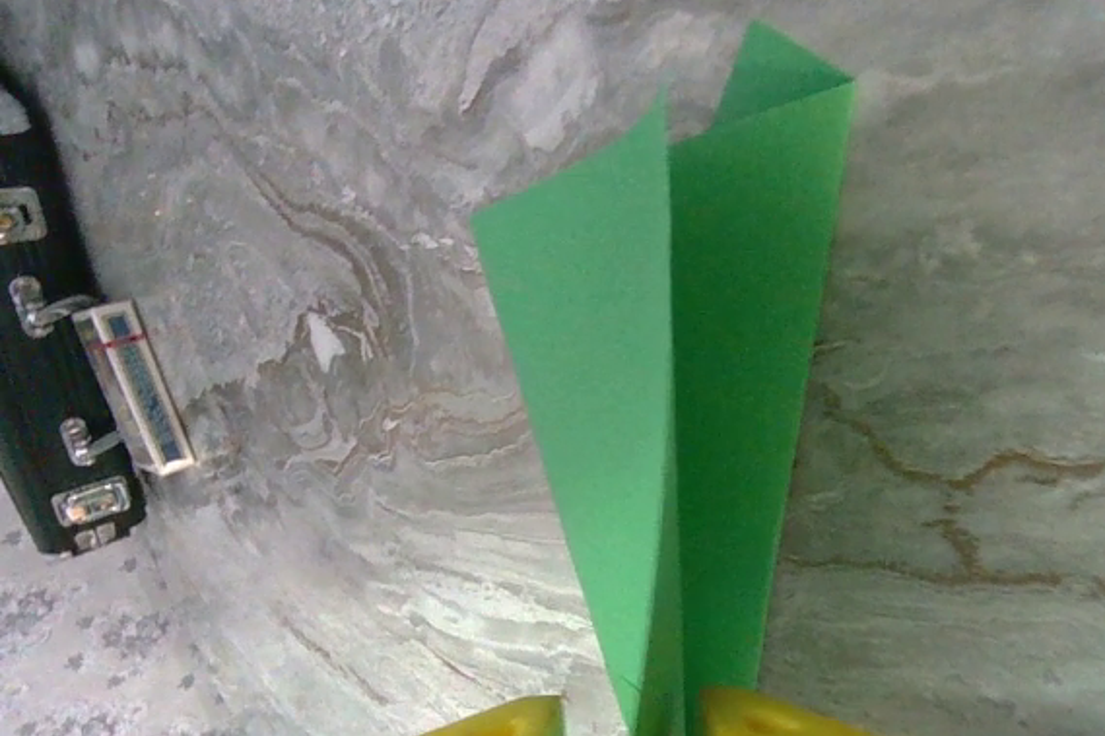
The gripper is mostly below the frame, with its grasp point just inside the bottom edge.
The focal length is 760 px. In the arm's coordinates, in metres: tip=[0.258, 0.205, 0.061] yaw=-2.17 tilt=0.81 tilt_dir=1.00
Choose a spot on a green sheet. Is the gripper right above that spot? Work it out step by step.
Green sheet: pixel (657, 274)
Where the gripper would land: (840, 568)
Error right in the picture ≈ -0.037 m
Error up in the picture ≈ 0.043 m
Picture right, in the arm's axes = (cos(yaw), sin(yaw)) = (cos(-2.17), sin(-2.17)) = (-0.564, -0.826)
Picture up, in the arm's axes = (-sin(yaw), cos(yaw)) = (0.826, -0.564)
Move = error right × picture right + error up × picture up = -0.037 × (-0.564, -0.826) + 0.043 × (0.826, -0.564) = (0.056, 0.006) m
Target = tip + move = (0.258, 0.205) + (0.056, 0.006) = (0.314, 0.211) m
Length of the move = √(0.056² + 0.006²) = 0.056 m
Lined up (within 0.02 m)? 0.056 ≥ 0.02, so no
